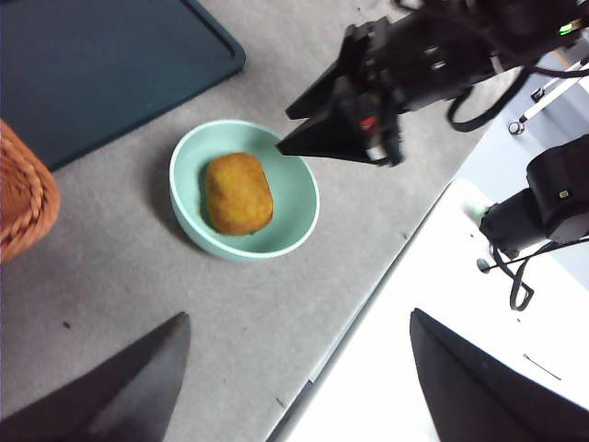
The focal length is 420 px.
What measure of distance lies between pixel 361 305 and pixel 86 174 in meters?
0.26

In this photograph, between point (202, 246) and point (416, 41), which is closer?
point (416, 41)

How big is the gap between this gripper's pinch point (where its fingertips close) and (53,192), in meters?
0.20

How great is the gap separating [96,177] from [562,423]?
33.6 centimetres

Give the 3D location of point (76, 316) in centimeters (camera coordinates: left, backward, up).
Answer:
(15.0, -28.1, -6.3)

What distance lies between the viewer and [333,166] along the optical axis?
448 millimetres

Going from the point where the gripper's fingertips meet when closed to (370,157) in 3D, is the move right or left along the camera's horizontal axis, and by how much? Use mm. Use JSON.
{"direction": "right", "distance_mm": 49}

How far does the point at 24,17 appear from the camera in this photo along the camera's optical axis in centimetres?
35.5

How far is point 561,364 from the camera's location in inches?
18.68

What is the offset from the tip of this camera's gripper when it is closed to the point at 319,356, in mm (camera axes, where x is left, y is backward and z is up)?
(-14, -224, -83)

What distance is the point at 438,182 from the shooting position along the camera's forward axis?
514 millimetres

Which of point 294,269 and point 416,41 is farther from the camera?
point 294,269

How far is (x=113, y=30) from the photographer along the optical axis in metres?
0.39

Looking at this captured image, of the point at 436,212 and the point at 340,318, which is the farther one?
the point at 436,212

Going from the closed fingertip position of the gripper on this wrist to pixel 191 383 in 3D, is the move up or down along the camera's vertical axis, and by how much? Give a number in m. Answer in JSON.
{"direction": "down", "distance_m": 0.084}

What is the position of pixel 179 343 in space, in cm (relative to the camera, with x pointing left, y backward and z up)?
(3.3, -11.1, -3.2)

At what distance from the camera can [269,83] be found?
456mm

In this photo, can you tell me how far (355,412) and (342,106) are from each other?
0.24 meters

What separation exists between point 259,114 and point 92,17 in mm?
173

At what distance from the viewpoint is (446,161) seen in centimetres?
54.0

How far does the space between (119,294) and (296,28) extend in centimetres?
38.6

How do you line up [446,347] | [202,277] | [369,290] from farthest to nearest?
1. [369,290]
2. [202,277]
3. [446,347]

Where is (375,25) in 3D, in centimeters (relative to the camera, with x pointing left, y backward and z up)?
(-5.3, -30.2, 14.1)

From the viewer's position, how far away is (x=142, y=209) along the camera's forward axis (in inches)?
13.13

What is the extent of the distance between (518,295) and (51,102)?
0.51 meters

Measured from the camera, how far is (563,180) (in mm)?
391

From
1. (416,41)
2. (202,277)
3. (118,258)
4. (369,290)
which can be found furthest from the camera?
(369,290)
